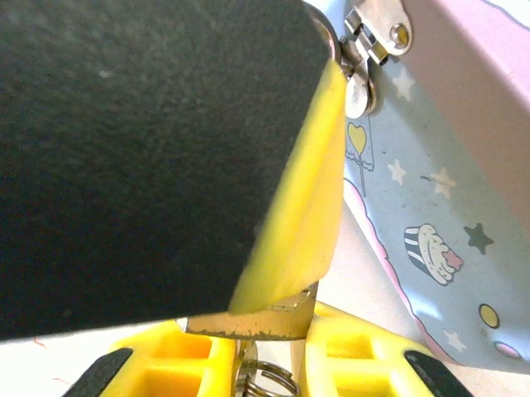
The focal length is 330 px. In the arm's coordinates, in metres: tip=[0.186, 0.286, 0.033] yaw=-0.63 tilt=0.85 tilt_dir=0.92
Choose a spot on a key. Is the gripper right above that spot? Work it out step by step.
Key: at (265, 320)
Where the gripper would land: (267, 314)
Gap right in the picture ≈ -0.002 m
Gap up in the picture ≈ -0.003 m
Picture right, in the arm's axes = (cos(yaw), sin(yaw)) = (cos(-0.63), sin(-0.63)) = (0.808, -0.589)
Picture up, in the arm's axes = (-sin(yaw), cos(yaw)) = (0.589, 0.808)
Move = gap right × picture right + gap up × picture up = -0.002 × (0.808, -0.589) + (-0.003) × (0.589, 0.808) = (-0.003, -0.001) m
New position = tip + move = (0.186, 0.286) + (-0.003, -0.001) = (0.183, 0.285) m
Length of the move = √((-0.003)² + (-0.001)²) = 0.003 m
Lined up (within 0.02 m)? 0.003 < 0.02, so yes
